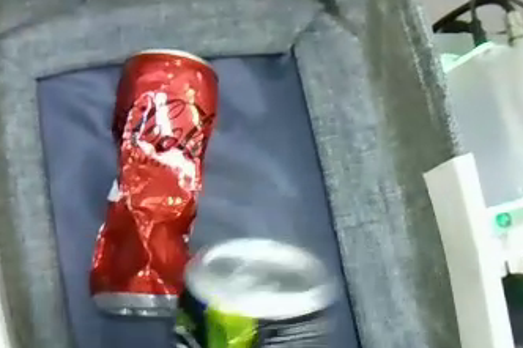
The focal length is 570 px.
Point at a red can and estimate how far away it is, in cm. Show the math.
Location: (155, 185)
Opposite edges: (135, 315), (175, 51)
Apparent size = sqrt((175 - 135)^2 + (315 - 51)^2) = 267 px
True size: about 12.9 cm
Distance from the camera = focal length * true size / apparent size = 570 * 12.9 / 267 = 27.5 cm
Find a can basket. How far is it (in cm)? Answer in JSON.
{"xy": [378, 151], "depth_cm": 32.2}
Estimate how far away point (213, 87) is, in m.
0.276
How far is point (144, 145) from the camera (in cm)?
26.4
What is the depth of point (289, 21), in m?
0.318
